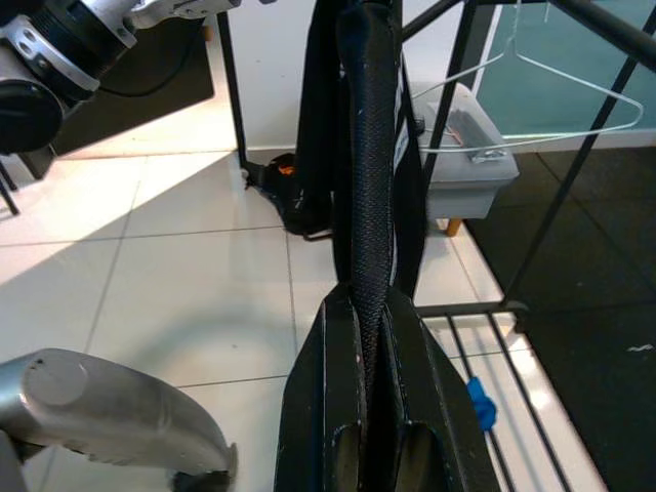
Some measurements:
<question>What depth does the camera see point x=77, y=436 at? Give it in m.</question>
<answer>Approx. 0.398 meters</answer>
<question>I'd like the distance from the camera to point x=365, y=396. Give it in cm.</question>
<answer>Approx. 6.8 centimeters</answer>
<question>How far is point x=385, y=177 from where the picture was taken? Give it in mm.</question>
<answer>Approx. 101 millimeters</answer>
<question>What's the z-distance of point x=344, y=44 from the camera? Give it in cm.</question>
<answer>Approx. 12.3 centimeters</answer>
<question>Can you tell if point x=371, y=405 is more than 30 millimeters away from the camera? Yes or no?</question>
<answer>Yes</answer>
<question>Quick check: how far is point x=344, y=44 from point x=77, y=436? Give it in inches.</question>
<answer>Approx. 17.5 inches</answer>
